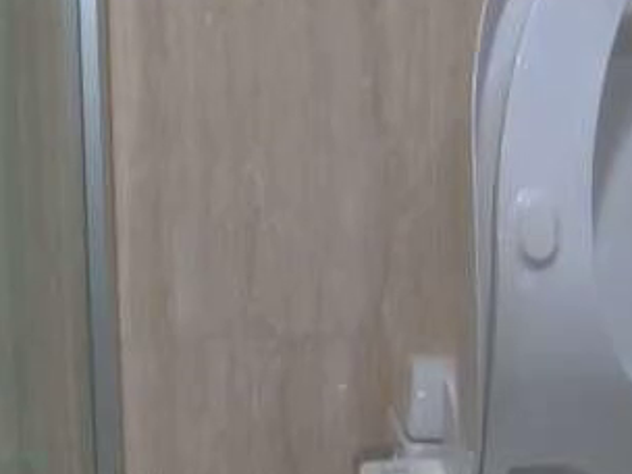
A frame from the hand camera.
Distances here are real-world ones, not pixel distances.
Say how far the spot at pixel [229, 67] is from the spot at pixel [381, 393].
39.1 centimeters.
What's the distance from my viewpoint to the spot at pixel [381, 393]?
91.8 centimeters.
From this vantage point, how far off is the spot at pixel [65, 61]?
84.9 centimeters.
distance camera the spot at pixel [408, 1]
94.0 centimeters.
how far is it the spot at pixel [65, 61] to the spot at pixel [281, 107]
28.1 centimeters.
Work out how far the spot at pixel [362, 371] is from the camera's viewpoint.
91.7 centimeters.
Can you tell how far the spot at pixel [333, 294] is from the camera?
92.2 centimeters.
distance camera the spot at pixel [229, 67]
92.4 centimeters.
